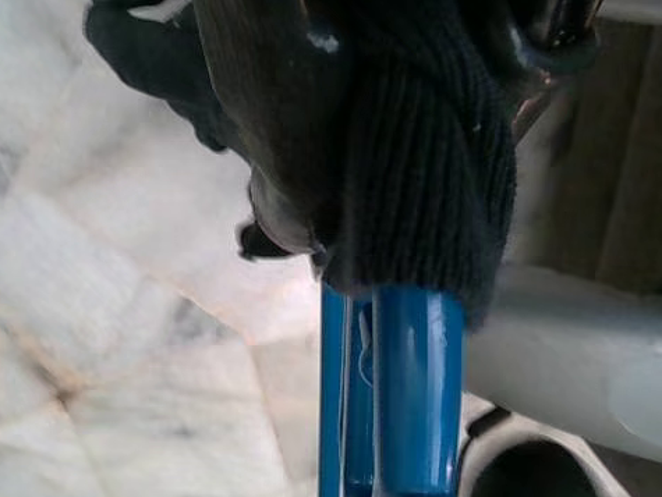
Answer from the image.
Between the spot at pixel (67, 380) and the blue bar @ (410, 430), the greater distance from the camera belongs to the spot at pixel (67, 380).
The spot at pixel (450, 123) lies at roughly 56 mm from the camera.
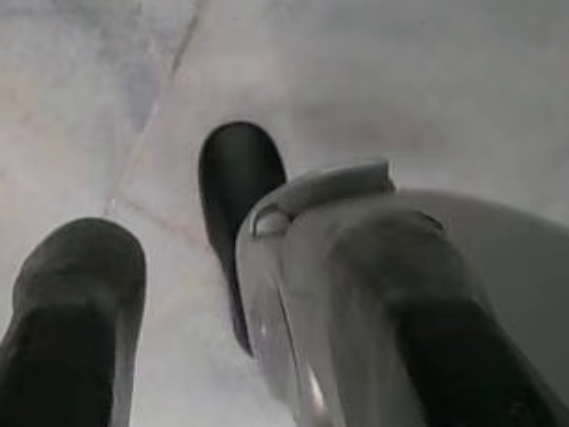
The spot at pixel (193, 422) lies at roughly 596 mm from the camera.
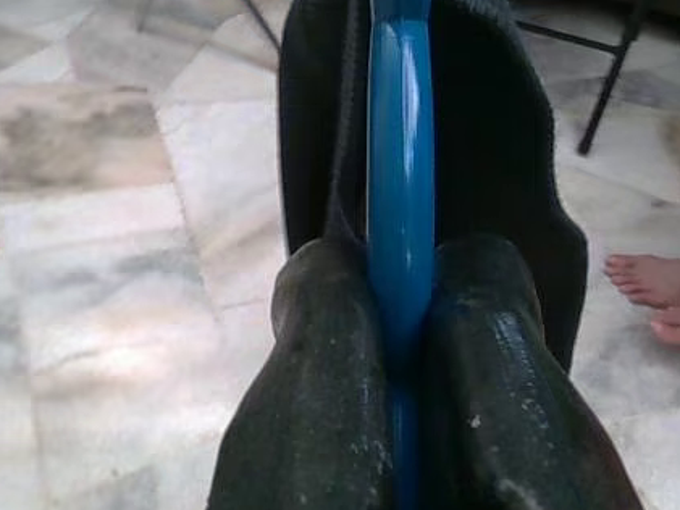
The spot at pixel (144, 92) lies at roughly 1319 mm from the camera.
